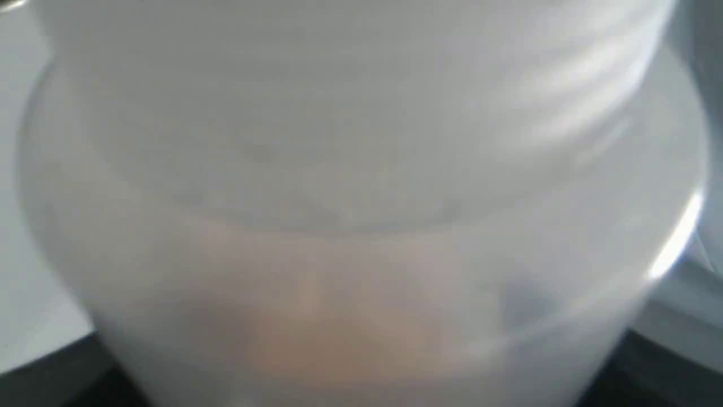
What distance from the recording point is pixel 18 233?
0.743 ft

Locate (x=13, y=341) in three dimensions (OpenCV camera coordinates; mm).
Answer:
(-154, 66, 224)

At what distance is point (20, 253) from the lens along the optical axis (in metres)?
0.227

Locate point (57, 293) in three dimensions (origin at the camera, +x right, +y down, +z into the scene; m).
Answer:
(-0.143, 0.048, 0.239)

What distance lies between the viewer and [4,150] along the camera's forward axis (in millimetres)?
222

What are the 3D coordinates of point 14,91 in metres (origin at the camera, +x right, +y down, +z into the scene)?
(-0.155, -0.044, 0.226)

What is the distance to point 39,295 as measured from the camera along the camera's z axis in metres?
0.233

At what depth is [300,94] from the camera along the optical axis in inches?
9.68

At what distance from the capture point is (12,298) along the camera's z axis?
0.223m

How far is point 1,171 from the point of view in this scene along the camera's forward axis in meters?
0.221

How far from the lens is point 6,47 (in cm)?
22.3

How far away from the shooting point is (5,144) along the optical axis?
0.222 metres
